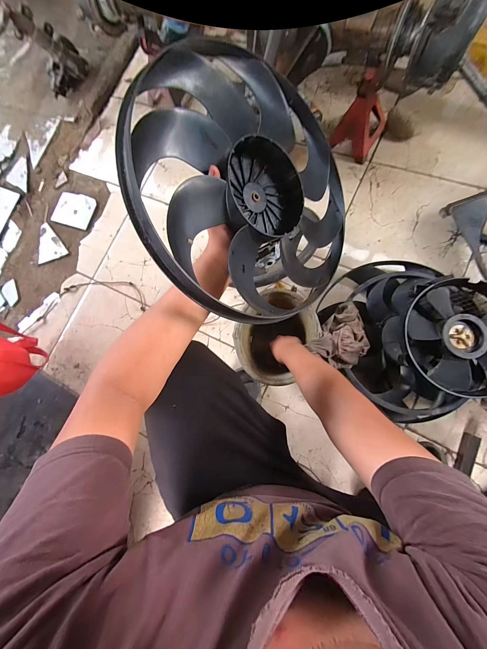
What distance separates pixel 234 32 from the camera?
105.0cm

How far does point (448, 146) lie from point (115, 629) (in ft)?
4.135

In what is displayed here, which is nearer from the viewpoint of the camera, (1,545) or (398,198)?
(1,545)

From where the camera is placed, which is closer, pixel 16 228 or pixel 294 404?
pixel 294 404

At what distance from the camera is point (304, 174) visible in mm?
437

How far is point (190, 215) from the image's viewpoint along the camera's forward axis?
1.027ft

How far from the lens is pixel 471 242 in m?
0.751

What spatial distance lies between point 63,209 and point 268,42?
934 millimetres

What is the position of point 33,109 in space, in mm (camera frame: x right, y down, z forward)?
(-907, -930, 1111)

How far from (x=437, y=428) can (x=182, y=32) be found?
5.463ft

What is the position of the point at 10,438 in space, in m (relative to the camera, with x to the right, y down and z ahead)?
(-0.830, 0.408, 0.918)

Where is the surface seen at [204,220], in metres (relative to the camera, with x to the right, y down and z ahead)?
(-0.050, -0.133, 0.330)

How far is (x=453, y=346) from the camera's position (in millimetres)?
649

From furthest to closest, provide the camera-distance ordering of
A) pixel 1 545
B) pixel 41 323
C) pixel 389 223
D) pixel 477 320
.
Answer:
1. pixel 41 323
2. pixel 389 223
3. pixel 477 320
4. pixel 1 545

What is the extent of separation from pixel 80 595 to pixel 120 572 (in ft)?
0.095

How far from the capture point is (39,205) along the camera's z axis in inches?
42.77

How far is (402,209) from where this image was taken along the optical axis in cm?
84.5

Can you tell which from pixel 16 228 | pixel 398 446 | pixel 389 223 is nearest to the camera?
pixel 398 446

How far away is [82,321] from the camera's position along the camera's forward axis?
0.985m

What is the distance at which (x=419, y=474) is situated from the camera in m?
0.287

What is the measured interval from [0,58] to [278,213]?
168.9 cm

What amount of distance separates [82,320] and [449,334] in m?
1.197
